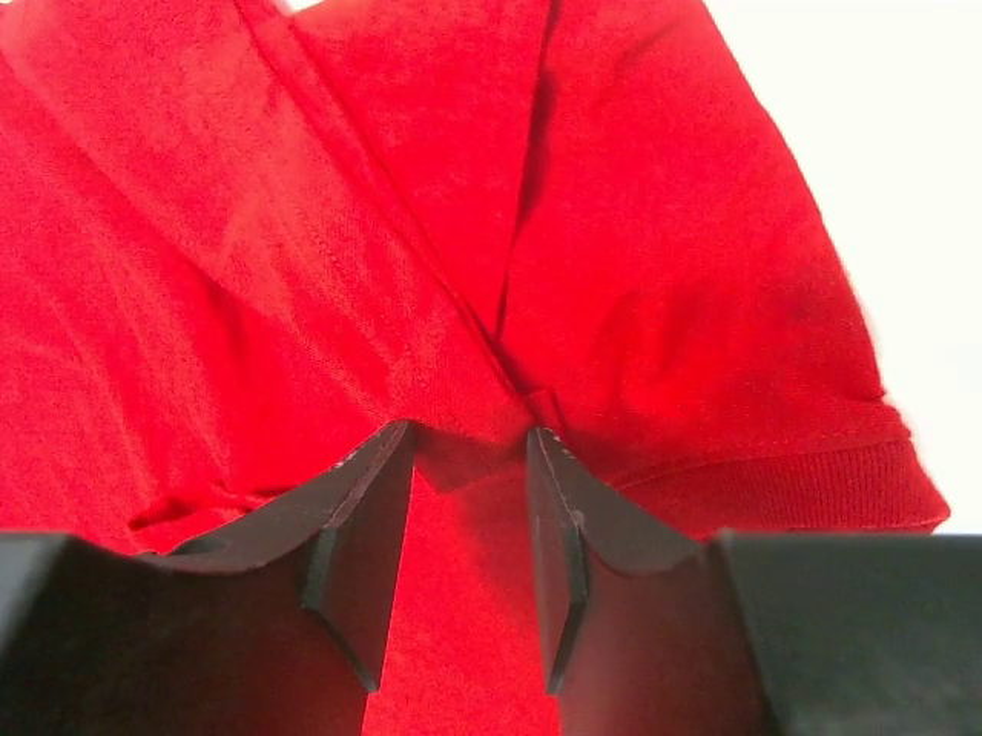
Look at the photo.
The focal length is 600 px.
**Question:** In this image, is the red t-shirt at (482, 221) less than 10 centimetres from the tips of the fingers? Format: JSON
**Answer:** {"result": true}

